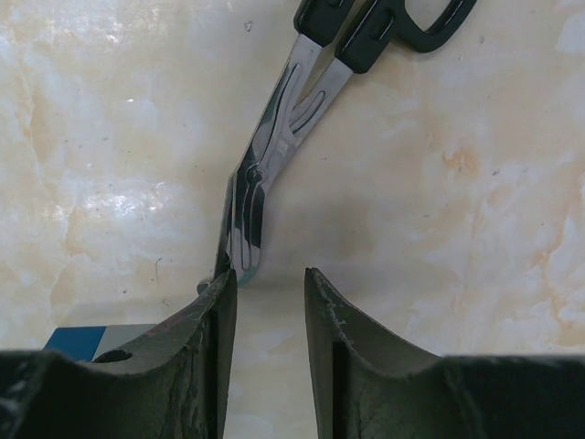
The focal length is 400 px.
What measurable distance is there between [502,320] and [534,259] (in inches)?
1.24

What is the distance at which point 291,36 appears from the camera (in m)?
0.122

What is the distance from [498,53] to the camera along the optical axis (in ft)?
0.440

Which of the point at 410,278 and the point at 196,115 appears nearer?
the point at 196,115

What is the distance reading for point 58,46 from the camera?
114 mm

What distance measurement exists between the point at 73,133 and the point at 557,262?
195 mm

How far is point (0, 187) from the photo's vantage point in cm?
12.6

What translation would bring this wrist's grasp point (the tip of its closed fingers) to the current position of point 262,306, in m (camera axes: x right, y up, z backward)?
(-0.003, -0.014, -0.010)

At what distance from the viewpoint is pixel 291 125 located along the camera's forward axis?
0.421 ft

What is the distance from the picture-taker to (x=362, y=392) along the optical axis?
0.178 ft

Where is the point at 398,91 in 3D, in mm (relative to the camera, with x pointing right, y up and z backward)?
(35, 43, -134)

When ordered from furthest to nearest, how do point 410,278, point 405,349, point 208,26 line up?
1. point 410,278
2. point 208,26
3. point 405,349

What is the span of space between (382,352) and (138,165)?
0.098 m

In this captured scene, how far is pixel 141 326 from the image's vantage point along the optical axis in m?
0.152

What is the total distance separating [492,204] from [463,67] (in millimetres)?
54

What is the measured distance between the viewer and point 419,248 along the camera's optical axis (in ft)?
0.521

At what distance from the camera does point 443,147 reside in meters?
0.144

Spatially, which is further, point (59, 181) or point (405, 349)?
point (59, 181)

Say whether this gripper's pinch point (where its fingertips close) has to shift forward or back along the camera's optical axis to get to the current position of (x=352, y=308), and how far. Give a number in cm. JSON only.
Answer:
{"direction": "back", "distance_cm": 4.5}

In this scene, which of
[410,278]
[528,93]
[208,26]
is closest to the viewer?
[208,26]

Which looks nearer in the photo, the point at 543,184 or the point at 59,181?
the point at 59,181

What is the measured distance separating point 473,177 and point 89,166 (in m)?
0.137

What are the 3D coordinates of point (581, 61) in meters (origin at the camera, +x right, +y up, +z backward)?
(0.101, 0.055, -0.139)

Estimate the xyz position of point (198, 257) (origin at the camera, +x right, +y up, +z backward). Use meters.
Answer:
(-0.035, -0.014, -0.146)

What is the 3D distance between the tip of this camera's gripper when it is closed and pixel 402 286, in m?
0.057

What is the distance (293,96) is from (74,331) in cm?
11.9

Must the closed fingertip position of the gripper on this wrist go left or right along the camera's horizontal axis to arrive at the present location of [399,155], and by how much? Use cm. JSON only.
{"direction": "right", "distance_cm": 4.7}
